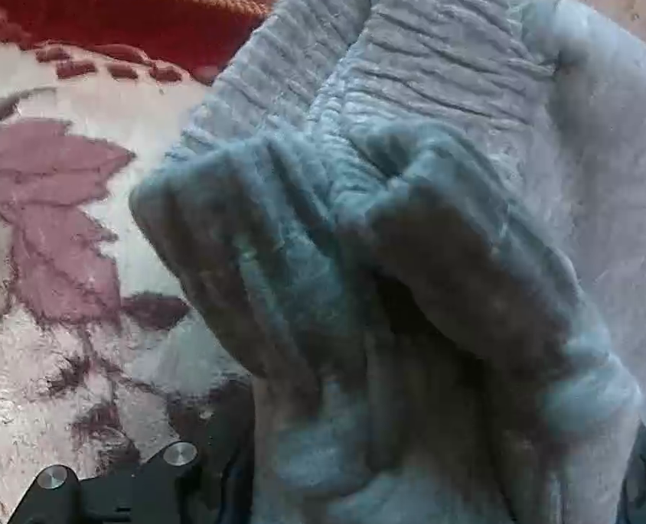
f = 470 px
Give a pixel on the grey pants, and its distance along the optical axis in cm. Write skip for anything that's not in the picture. (426, 271), 5 cm
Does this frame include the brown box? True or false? False
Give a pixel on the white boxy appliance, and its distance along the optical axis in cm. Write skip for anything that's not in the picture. skip
what is distance of point (347, 409) to the camera
Answer in cm. No need to be exact. Just the number. 6
